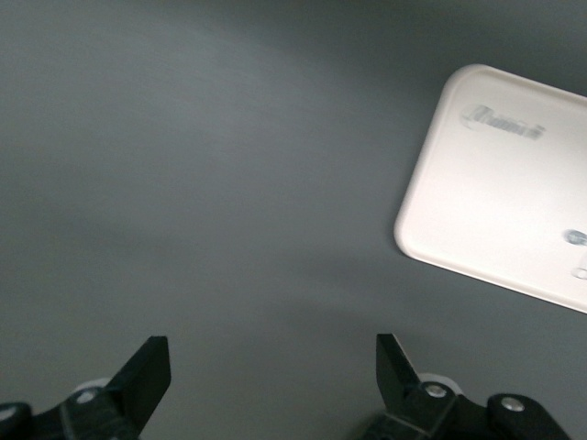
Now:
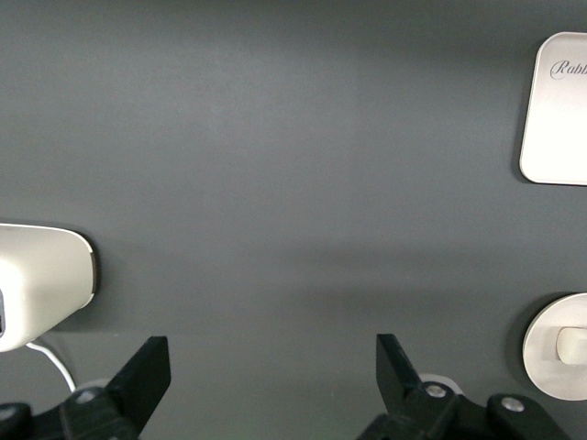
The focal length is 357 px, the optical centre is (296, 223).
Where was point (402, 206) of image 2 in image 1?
[232, 243]
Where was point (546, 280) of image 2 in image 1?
hidden
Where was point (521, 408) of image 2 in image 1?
on the gripper
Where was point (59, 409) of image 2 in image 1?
on the gripper
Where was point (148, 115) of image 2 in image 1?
out of view
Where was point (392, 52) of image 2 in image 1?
[256, 37]
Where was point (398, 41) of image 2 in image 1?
[267, 25]
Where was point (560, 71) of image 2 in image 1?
[477, 119]
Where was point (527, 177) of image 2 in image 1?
[405, 249]
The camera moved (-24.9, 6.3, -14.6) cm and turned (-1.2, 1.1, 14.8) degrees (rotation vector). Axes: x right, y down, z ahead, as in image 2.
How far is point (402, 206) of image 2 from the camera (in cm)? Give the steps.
In image 1: (232, 243)
Lens distortion: small
Corrected for the turn = (232, 243) rotated by (1.2, -1.1, -14.8) degrees = (231, 252)
Shift in x = 231 − 402 = -171 px
Pixels from centre = 231 − 296 = -65 px
Depth = (focal length × move right − pixels from centre × move ahead) / shift = (357 × (-24.9) − (-65) × (-14.6)) / (-171) = (-8889.3 − 949) / (-171) = -9838.3 / (-171) = 57.5 cm
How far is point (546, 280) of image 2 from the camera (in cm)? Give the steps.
In image 1: hidden, so can't triangulate
Depth by eye ≈ 60.2 cm
